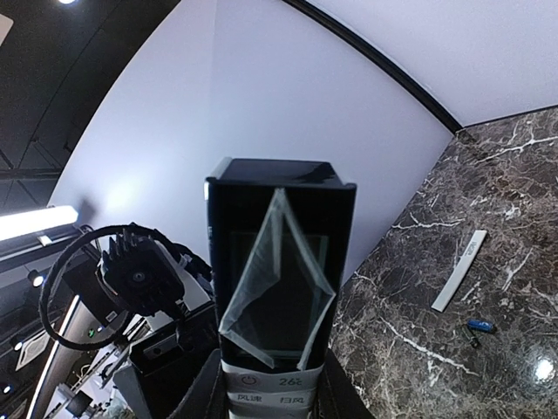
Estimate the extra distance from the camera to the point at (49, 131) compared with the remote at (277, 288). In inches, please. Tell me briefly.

103.2 inches behind.

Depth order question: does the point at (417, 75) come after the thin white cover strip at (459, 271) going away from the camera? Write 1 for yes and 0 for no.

1

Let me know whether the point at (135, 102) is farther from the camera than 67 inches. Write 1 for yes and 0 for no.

0

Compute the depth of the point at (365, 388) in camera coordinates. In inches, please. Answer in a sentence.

That's 16.2 inches.

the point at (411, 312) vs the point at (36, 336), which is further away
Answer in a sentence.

That would be the point at (36, 336).

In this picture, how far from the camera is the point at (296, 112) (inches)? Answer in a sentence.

It's about 31.5 inches away.

